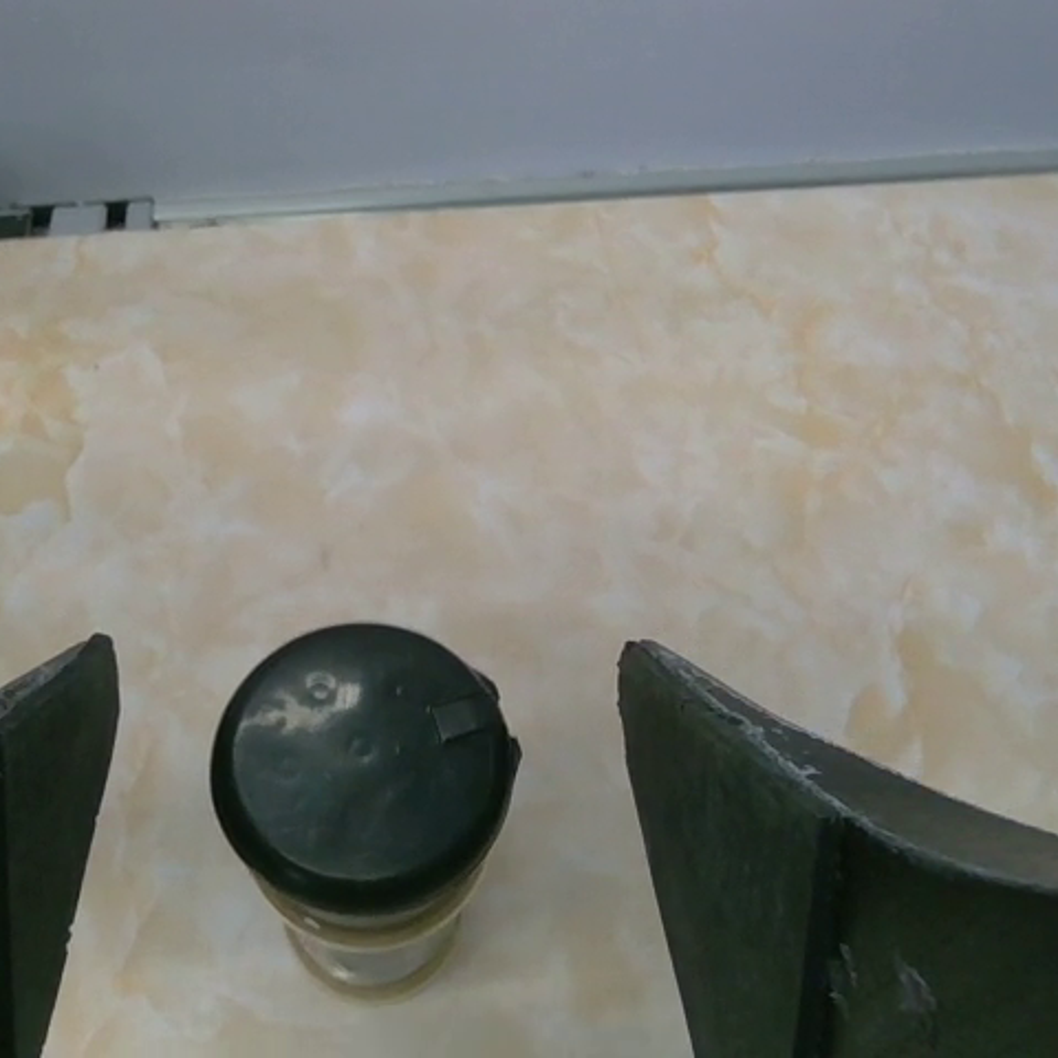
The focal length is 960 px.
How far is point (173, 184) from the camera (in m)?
0.417
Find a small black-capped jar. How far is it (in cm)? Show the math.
Pixel: (362, 754)
Edges: (214, 743), (485, 855)
Apparent size = sqrt((485 - 214)^2 + (855 - 743)^2) = 293 px
Physical size ≈ 3.8 cm
Distance from the camera = focal length * physical size / apparent size = 960 * 3.8 / 293 = 12.5 cm
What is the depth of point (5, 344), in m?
0.313
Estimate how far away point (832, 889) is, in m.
0.080
